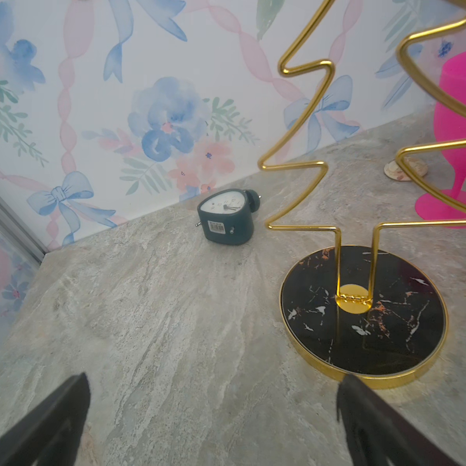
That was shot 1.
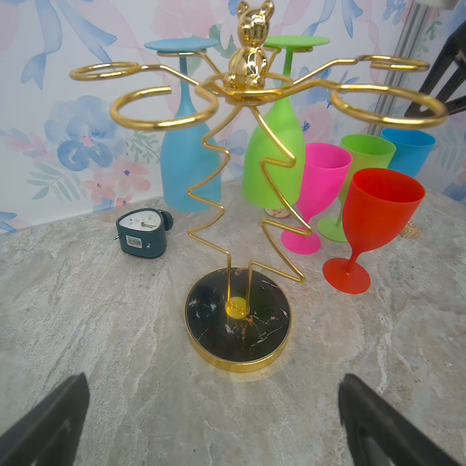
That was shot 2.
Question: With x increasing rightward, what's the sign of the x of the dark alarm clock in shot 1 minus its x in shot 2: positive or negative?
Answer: positive

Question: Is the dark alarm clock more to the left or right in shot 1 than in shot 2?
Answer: right

